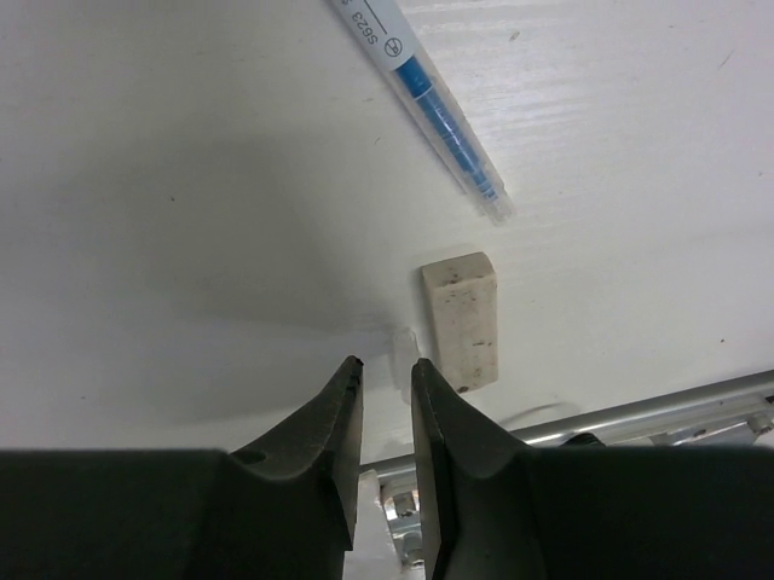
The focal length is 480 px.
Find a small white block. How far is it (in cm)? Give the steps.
Location: (461, 284)
Endpoints: (434, 328), (496, 317)
Span in pixels = √((496 − 434)² + (328 − 317)²) = 63 px
Physical span ≈ 1.9 cm
Distance = focal length × physical span ÷ span in pixels = 480 × 1.9 ÷ 63 = 14.5 cm
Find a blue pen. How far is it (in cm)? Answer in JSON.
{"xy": [377, 23], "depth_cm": 9.4}
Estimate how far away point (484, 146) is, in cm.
12.2
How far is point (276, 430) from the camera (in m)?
0.089
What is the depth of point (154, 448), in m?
0.188
